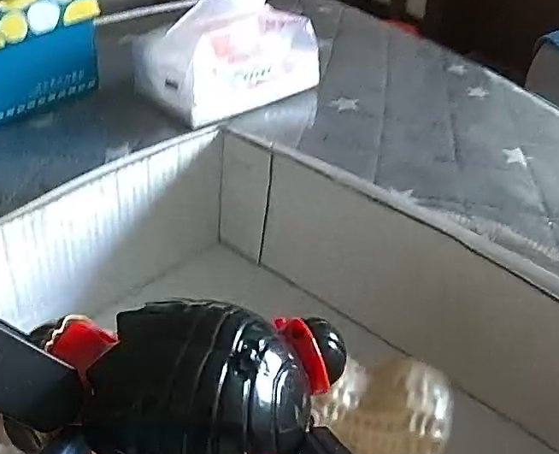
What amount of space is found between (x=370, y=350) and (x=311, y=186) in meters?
0.078

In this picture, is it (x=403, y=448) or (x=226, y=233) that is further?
(x=226, y=233)

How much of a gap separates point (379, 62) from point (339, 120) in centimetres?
14.0

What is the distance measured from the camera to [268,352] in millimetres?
140

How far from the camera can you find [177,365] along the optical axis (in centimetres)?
13.4

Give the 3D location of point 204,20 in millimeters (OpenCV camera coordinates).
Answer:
(-51, -152, 446)

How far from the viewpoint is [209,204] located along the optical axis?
1.053 ft

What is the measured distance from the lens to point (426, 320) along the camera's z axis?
0.269 metres

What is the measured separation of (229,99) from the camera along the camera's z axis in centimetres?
46.1

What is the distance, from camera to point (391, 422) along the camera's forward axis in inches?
8.09

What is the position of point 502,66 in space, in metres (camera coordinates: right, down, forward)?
(0.896, -0.646, 2.377)

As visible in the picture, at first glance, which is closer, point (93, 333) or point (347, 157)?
point (93, 333)

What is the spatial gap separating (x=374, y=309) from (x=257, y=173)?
3.29 inches

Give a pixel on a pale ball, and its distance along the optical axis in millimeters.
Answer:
(401, 410), 207 millimeters

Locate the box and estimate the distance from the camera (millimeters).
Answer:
(495, 293), 241 millimeters

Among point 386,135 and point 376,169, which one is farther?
point 386,135

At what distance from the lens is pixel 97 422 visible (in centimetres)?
13.5

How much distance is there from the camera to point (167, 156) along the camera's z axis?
0.932 feet

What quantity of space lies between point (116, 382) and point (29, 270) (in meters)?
0.128
